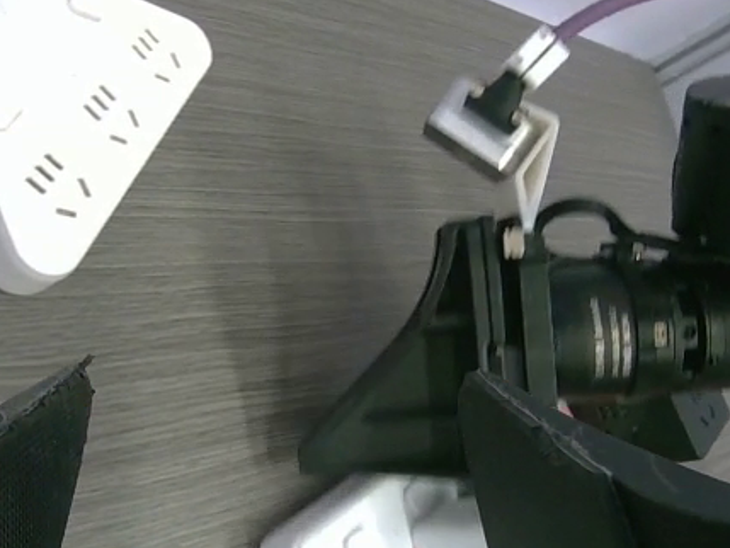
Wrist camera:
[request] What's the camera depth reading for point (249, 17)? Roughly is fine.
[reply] 382 millimetres.
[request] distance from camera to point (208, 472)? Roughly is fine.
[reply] 271 millimetres.
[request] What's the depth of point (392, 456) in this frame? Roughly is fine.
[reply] 269 millimetres.
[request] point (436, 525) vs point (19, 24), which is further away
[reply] Point (436, 525).
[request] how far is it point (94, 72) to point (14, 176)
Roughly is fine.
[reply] 59 millimetres.
